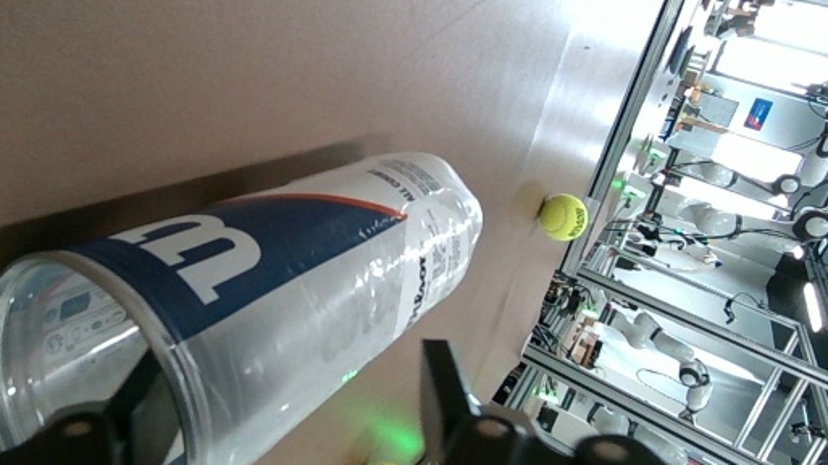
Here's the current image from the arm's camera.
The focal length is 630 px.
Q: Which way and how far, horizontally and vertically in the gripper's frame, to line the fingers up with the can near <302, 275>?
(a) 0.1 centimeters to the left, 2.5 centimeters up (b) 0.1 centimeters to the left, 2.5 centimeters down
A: a
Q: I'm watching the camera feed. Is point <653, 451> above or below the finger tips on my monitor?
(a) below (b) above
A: a
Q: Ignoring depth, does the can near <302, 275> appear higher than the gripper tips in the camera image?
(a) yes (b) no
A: a
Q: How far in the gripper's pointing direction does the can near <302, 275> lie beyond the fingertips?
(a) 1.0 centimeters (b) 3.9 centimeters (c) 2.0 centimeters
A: c
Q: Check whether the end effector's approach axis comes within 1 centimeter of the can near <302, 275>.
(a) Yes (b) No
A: b
